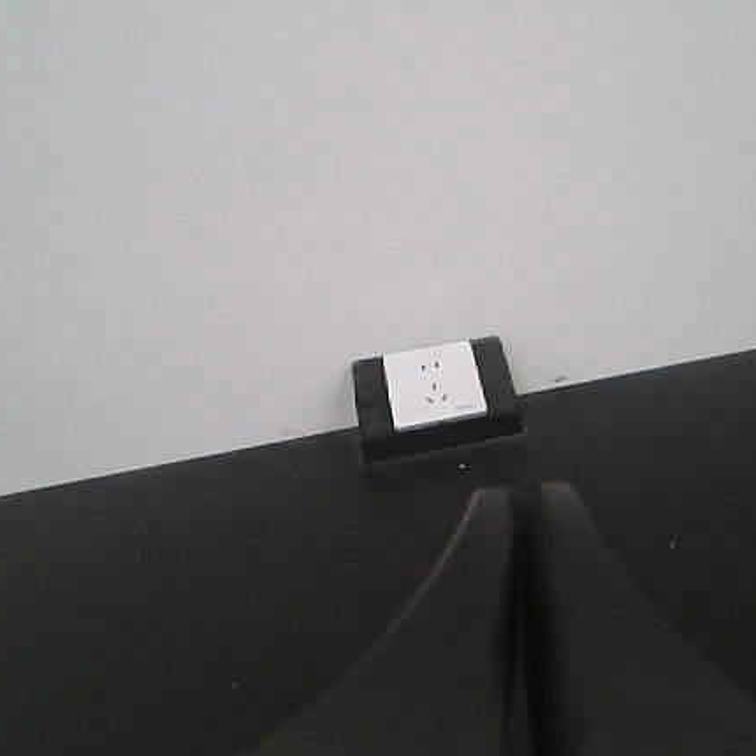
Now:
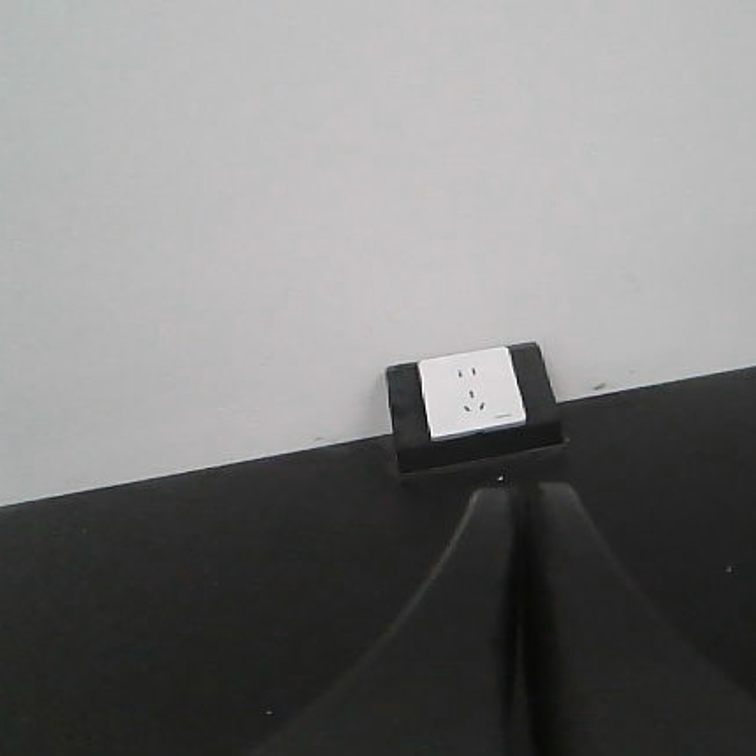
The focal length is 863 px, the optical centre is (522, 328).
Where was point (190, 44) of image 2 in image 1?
[155, 47]
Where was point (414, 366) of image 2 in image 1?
[378, 360]
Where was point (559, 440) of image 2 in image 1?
[518, 430]
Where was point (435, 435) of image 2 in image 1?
[398, 426]
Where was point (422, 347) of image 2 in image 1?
[386, 342]
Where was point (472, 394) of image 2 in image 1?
[434, 387]
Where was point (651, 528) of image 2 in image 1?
[604, 510]
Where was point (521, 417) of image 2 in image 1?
[482, 408]
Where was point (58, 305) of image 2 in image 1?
[25, 302]
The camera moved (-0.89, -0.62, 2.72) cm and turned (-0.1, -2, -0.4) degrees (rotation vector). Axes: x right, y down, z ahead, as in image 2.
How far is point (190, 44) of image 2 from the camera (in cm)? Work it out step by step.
Same point in image 1: (155, 47)
Lens distortion: small
Corrected for the turn = (155, 47) rotated by (0.1, 2, 0.4) degrees = (192, 47)
Parallax in y = 47 − 44 = 3 px, too small to triangulate
Depth ≈ 67.6 cm
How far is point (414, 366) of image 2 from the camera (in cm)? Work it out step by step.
Same point in image 1: (378, 360)
Lens distortion: small
Corrected for the turn = (378, 360) rotated by (0.1, 2, 0.4) degrees = (409, 357)
Parallax in y = 357 − 366 = -9 px, too small to triangulate
Depth ≈ 79.7 cm
